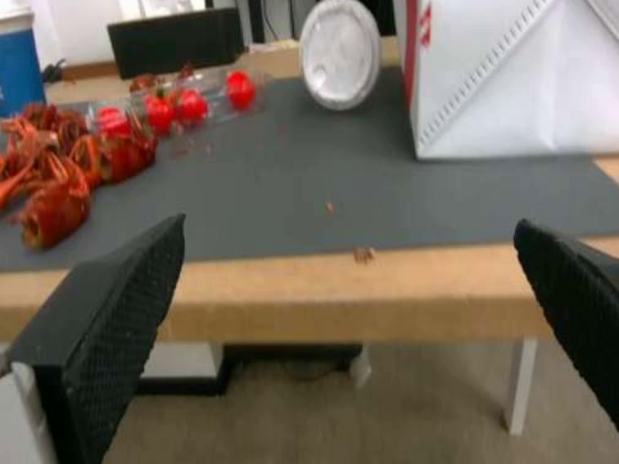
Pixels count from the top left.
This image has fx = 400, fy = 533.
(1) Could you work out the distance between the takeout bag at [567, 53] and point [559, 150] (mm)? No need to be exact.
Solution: 52
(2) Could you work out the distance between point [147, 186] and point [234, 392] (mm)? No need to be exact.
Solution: 953
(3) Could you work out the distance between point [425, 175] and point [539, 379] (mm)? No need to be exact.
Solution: 1096
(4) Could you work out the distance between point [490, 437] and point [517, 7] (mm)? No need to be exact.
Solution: 993
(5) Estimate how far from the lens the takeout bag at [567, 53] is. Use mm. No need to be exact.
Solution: 266
